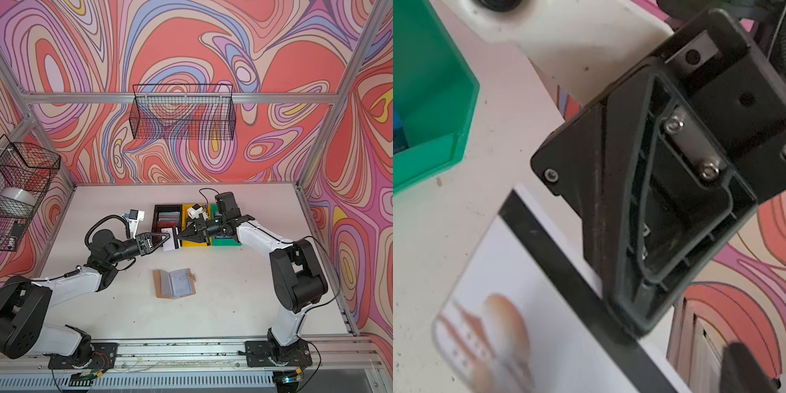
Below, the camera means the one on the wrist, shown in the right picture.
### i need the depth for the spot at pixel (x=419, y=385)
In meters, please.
0.333 meters

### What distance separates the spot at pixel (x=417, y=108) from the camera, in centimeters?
38.8 centimeters

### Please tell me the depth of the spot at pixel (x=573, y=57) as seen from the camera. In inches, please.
7.4 inches

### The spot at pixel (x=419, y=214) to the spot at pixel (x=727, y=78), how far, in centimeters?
28.9 centimeters

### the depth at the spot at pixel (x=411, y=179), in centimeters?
34.5 centimeters

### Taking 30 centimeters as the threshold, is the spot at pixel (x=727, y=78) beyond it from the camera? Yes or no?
no

